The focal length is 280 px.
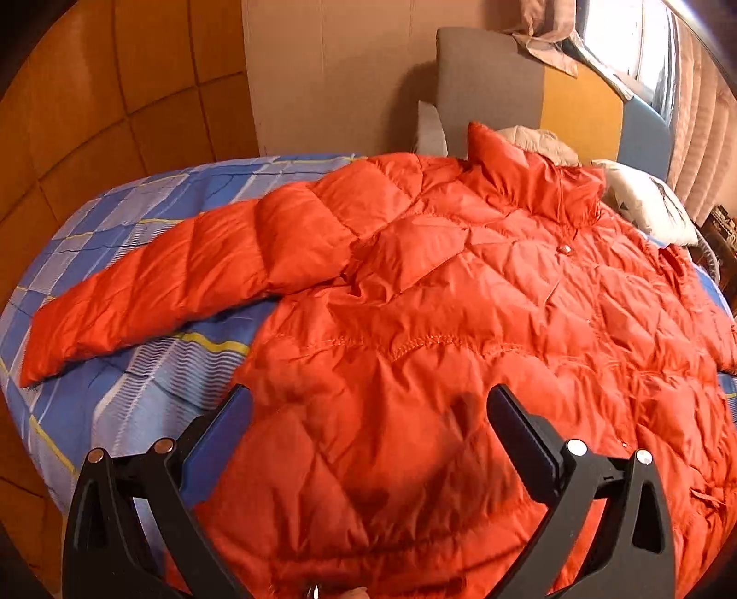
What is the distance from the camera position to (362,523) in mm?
104

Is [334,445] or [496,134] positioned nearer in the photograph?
[334,445]

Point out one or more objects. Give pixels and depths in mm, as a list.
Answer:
- blue plaid sheet (138, 396): 151 mm

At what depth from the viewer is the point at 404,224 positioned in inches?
8.99

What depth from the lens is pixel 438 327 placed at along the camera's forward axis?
0.17 m

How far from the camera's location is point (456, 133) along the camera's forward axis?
0.82 metres

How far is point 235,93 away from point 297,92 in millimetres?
321

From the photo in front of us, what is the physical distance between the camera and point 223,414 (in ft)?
0.29

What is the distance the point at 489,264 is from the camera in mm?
206

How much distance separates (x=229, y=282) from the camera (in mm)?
182

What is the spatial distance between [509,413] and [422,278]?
11.8 cm

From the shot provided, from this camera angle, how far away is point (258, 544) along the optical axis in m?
0.10

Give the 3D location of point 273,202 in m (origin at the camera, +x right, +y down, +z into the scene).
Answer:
(-0.084, -0.098, 0.234)

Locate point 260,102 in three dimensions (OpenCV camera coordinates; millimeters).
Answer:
(-569, -1118, 1153)

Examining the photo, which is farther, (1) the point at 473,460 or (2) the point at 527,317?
(2) the point at 527,317

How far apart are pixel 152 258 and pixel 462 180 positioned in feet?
1.12

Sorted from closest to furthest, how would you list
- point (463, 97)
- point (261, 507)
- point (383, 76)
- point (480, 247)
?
point (261, 507) < point (480, 247) < point (463, 97) < point (383, 76)

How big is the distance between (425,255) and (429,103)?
0.97 m
